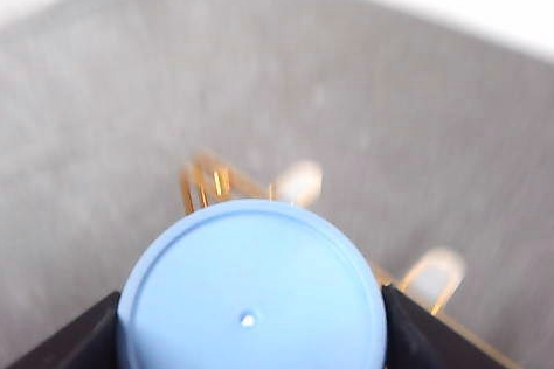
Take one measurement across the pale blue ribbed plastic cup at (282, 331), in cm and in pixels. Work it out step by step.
Actual size ≈ 5.4 cm
Endpoints: (118, 331), (385, 331)
Apparent size = 385 - 118 = 267 px
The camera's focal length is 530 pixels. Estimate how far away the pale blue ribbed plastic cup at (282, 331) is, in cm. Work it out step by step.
Depth = focal length * actual size / apparent size = 530 * 5.4 / 267 = 10.7 cm
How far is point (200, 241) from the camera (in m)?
0.12
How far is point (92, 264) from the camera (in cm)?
43.1
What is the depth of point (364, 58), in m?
0.58
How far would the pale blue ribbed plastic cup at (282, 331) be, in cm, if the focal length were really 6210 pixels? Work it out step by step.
Depth = focal length * actual size / apparent size = 6210 * 5.4 / 267 = 125.6 cm
